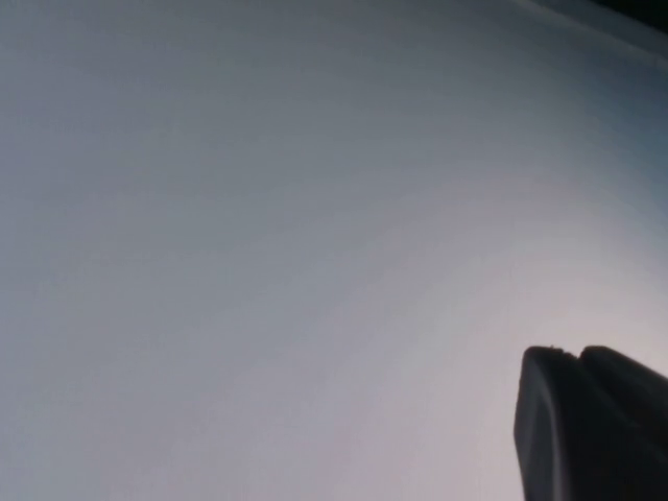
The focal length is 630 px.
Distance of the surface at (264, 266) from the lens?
0.272 m.
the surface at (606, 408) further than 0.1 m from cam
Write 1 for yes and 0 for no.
0
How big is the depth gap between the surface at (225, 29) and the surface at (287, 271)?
0.070 m.
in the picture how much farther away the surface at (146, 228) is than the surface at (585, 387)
0.183 m.
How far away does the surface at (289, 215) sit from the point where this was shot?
0.289 m.
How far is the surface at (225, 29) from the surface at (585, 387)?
0.309 m.
